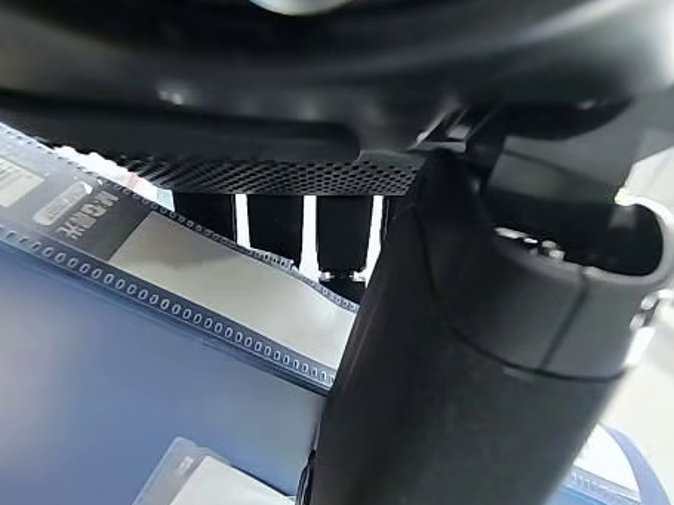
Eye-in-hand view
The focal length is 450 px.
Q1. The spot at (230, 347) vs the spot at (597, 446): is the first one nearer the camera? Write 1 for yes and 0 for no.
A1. 1

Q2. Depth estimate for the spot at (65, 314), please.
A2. Approx. 9.4 cm

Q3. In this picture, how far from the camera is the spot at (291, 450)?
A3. Approx. 10.4 cm

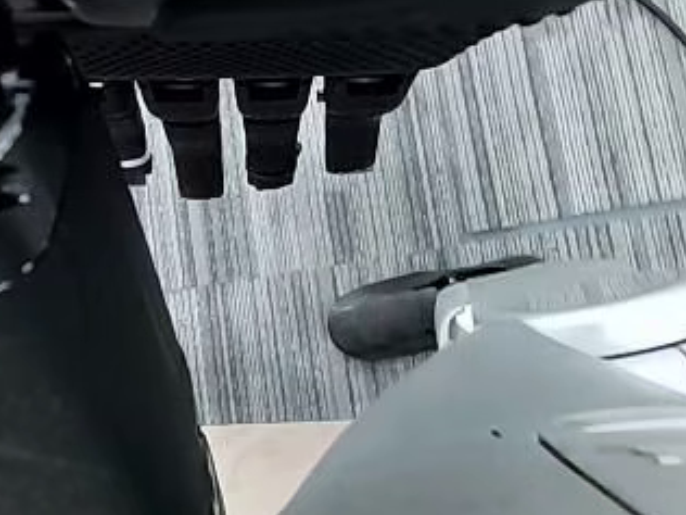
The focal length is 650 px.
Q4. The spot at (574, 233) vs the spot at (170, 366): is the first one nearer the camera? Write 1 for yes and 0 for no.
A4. 0

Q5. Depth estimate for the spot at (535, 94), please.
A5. Approx. 65.7 cm

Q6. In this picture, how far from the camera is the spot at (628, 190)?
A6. Approx. 65.1 cm

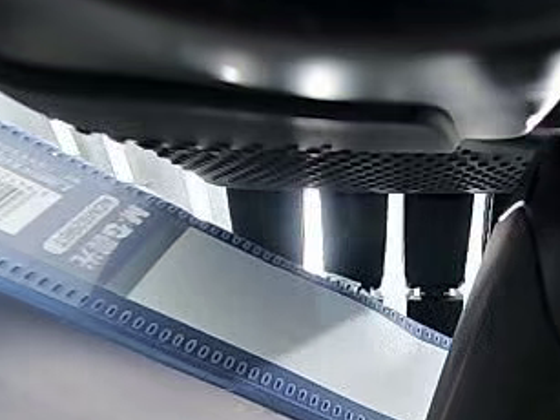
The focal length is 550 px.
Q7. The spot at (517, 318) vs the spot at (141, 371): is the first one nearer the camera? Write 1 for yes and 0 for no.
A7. 1

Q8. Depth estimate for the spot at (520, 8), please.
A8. Approx. 5.0 cm

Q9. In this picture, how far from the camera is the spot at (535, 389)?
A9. Approx. 5.8 cm

